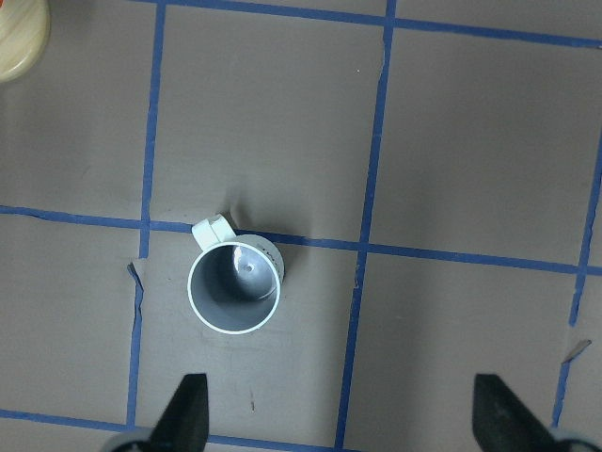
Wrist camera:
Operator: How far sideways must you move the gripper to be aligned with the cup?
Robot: 3.4 inches to the left.
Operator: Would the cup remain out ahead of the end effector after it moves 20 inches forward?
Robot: No.
